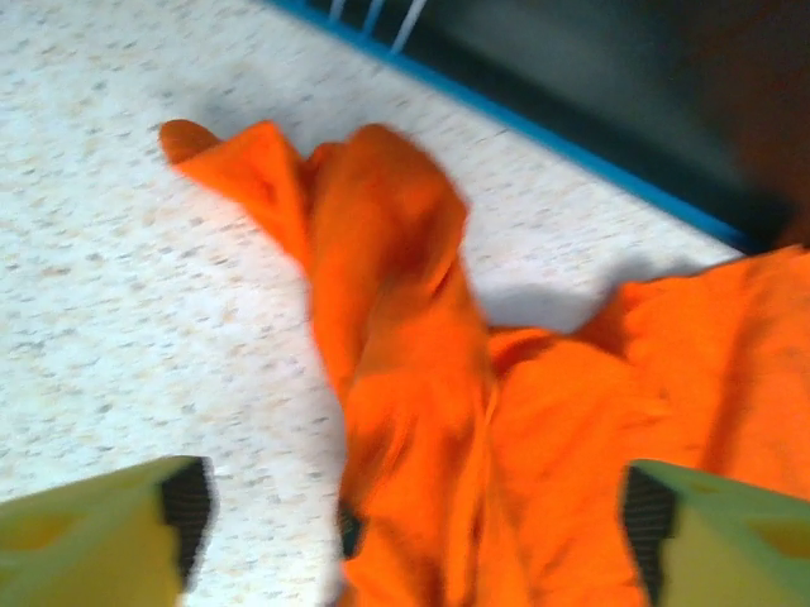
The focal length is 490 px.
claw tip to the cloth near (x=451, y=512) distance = 11 cm
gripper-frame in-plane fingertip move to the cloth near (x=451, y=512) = right: 2 cm, down: 8 cm
